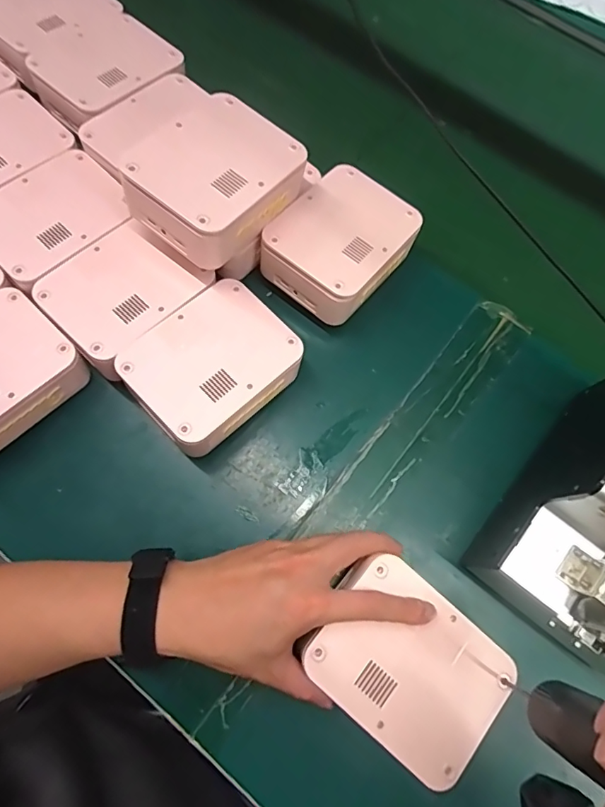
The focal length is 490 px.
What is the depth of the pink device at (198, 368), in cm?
41.3
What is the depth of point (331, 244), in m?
0.41
